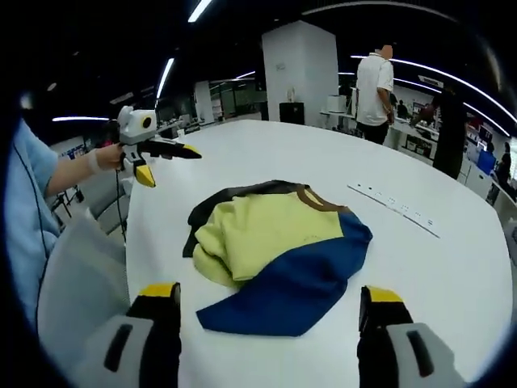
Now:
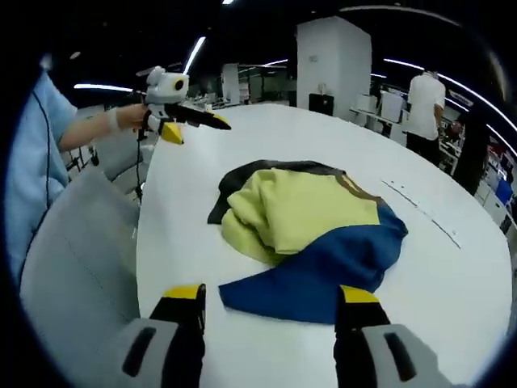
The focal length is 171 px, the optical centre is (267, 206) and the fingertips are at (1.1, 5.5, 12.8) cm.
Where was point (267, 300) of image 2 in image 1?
[235, 319]
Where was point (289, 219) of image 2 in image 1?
[243, 249]
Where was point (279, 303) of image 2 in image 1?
[245, 321]
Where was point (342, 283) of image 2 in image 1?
[303, 298]
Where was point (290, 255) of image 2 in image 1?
[248, 280]
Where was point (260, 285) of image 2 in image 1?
[230, 308]
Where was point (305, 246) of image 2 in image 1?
[259, 271]
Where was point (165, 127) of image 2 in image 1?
[138, 171]
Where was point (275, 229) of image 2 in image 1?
[232, 259]
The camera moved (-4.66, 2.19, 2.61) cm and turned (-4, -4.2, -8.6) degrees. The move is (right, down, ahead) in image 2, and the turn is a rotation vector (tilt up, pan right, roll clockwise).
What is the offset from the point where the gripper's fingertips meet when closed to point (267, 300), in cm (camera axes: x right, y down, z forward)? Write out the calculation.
In image 1: (235, 319)
Lens distortion: too large to triangulate
Depth ~ 16.4 cm
Right of the camera ~ 0.1 cm
Down from the camera ~ 10.1 cm
Offset = (right, down, depth) - fingertips = (0.1, 10.1, 16.4) - (1.1, 5.5, 12.8) = (-1.0, 4.6, 3.6) cm
If I closed now, would that point be between the fingertips? no
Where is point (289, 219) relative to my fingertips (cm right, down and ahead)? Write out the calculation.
In image 1: (243, 249)
Lens distortion: small
Corrected for the turn = (243, 249) rotated by (4, 4.2, 8.6) degrees = (251, 233)
Parallax in x = 251 - 289 = -38 px
Pixels from centre = 251 - 267 = -16 px
Depth = (focal length * move right - pixels from centre * move ahead) / parallax = (171 * (-4.66) - (-16) * 2.61) / (-38) = (-796.86 - (-41.76)) / (-38) = -755.1 / (-38) = 19.9 cm
Right of the camera = (x - centre x) * depth / focal length = (289 - 267) * 19.9 / 171 = 2.6 cm
Down from the camera = (y - centre y) * depth / focal length = (219 - 206) * 19.9 / 171 = 1.5 cm
Offset = (right, down, depth) - fingertips = (2.6, 1.5, 19.9) - (1.1, 5.5, 12.8) = (1.5, -4.0, 7.1) cm
If I closed now, would that point be between the fingertips? no
